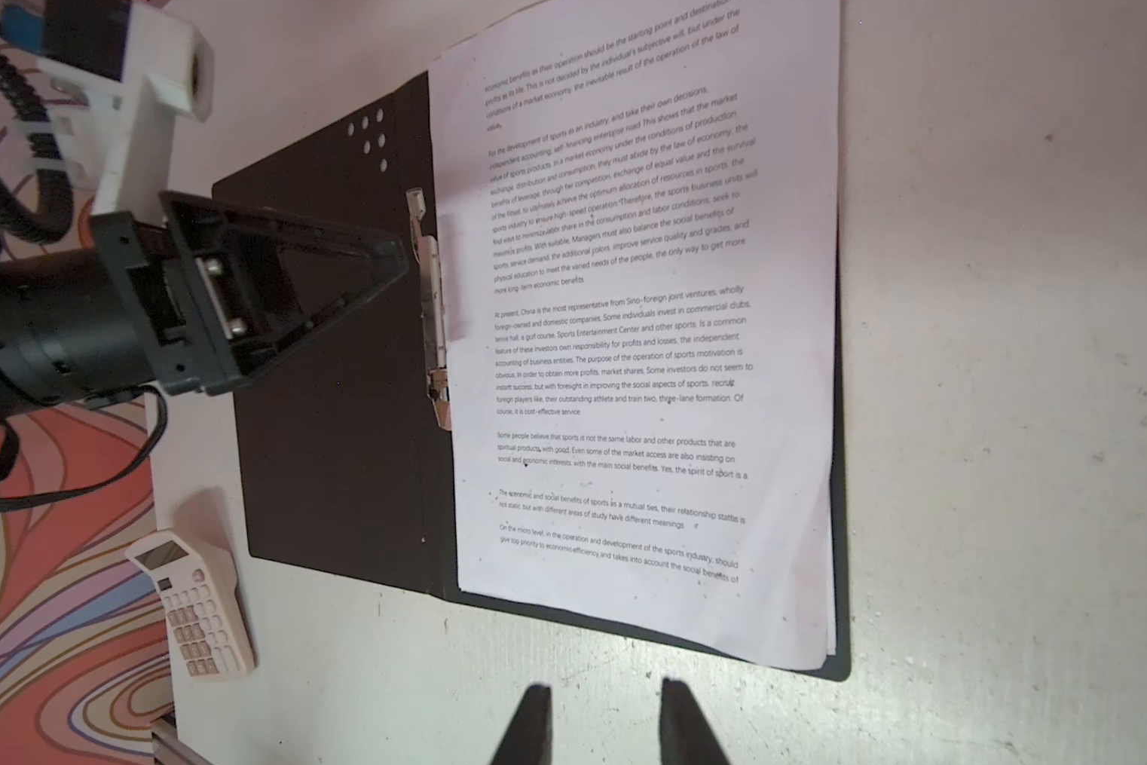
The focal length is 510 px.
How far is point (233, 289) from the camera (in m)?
0.20
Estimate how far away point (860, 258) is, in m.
0.20
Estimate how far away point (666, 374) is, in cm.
24.8
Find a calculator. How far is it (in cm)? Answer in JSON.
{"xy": [197, 605], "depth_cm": 47.0}
